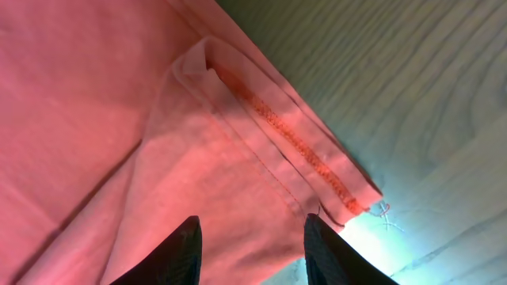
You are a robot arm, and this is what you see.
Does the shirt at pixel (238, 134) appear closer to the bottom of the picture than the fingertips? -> no
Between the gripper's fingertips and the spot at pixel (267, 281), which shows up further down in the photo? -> the spot at pixel (267, 281)
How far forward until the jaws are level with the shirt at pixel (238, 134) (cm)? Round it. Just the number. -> 7
